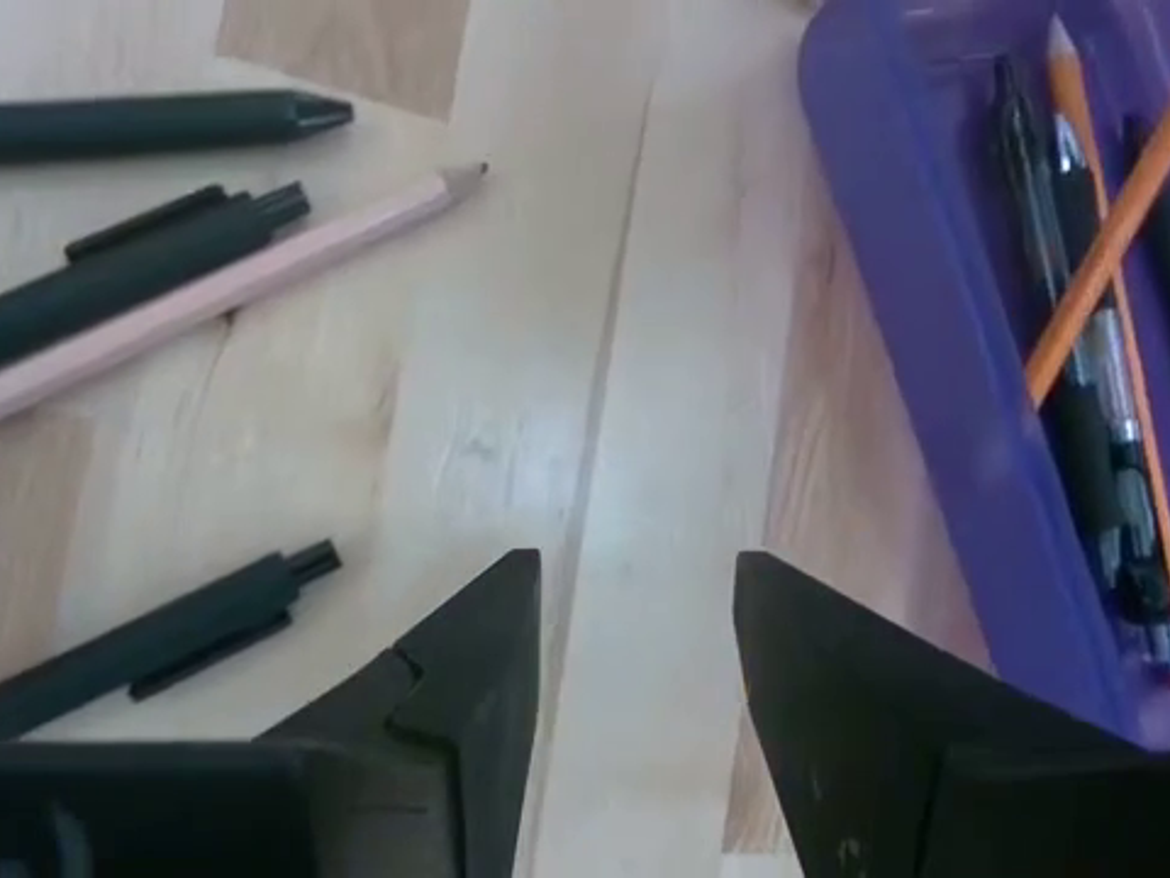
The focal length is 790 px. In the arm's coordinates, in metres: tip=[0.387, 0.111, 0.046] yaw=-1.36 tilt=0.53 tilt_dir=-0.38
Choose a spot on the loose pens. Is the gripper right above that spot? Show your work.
Loose pens: pixel (28, 342)
Where the gripper would land: (528, 552)
Gap right in the image ≈ -0.091 m
Gap up in the image ≈ 0.037 m
Image right, in the arm's axes = (cos(yaw), sin(yaw)) = (cos(-1.36), sin(-1.36)) = (0.209, -0.978)
Image up, in the arm's axes = (-sin(yaw), cos(yaw)) = (0.978, 0.209)
Move = gap right · image right + gap up · image up = -0.091 · (0.209, -0.978) + 0.037 · (0.978, 0.209) = (0.017, 0.097) m
Goal = tip + move = (0.387, 0.111) + (0.017, 0.097) = (0.404, 0.208) m
Distance to move = √(0.017² + 0.097²) = 0.098 m
Lined up (within 0.02 m)? 0.098 ≥ 0.02, so no
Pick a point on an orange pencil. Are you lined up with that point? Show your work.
Orange pencil: pixel (1146, 435)
Where the gripper would land: (528, 552)
Gap right in the image ≈ 0.170 m
Gap up in the image ≈ 0.029 m
Image right, in the arm's axes = (cos(yaw), sin(yaw)) = (cos(-1.36), sin(-1.36)) = (0.209, -0.978)
Image up, in the arm's axes = (-sin(yaw), cos(yaw)) = (0.978, 0.209)
Move = gap right · image right + gap up · image up = 0.170 · (0.209, -0.978) + 0.029 · (0.978, 0.209) = (0.064, -0.160) m
Goal = tip + move = (0.387, 0.111) + (0.064, -0.160) = (0.451, -0.049) m
Distance to move = √(0.064² + (-0.160)²) = 0.172 m
Lined up (within 0.02 m)? 0.172 ≥ 0.02, so no
